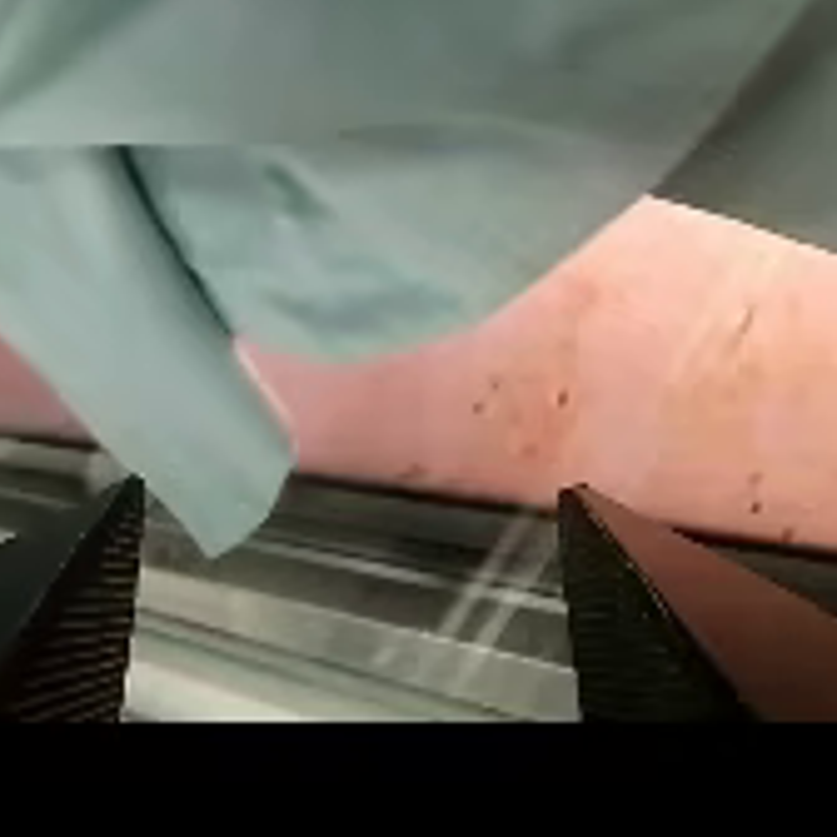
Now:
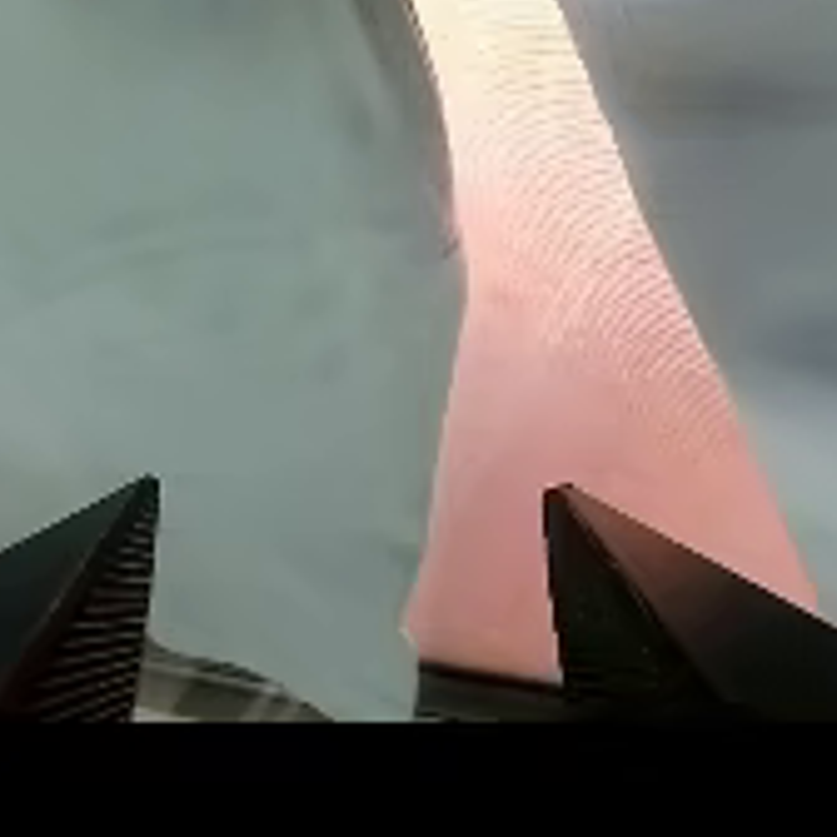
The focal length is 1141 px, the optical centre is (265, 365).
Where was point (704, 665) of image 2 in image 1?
on the gripper
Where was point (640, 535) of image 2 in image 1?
on the gripper
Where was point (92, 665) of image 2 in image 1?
on the gripper
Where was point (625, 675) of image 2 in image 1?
on the gripper
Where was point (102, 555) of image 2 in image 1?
on the gripper
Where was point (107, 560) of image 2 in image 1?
on the gripper
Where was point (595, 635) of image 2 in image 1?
on the gripper
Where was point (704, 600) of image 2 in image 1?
on the gripper
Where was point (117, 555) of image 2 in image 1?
on the gripper
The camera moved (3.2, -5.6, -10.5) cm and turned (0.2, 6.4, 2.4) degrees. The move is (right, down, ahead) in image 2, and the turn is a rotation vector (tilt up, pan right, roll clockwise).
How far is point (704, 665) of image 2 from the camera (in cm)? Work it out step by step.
Match in image 1: it moves with the camera, so can't triangulate
Depth by eye ≈ 11.1 cm
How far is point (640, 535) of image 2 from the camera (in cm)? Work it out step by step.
Match in image 1: it moves with the camera, so can't triangulate
Depth by eye ≈ 14.3 cm
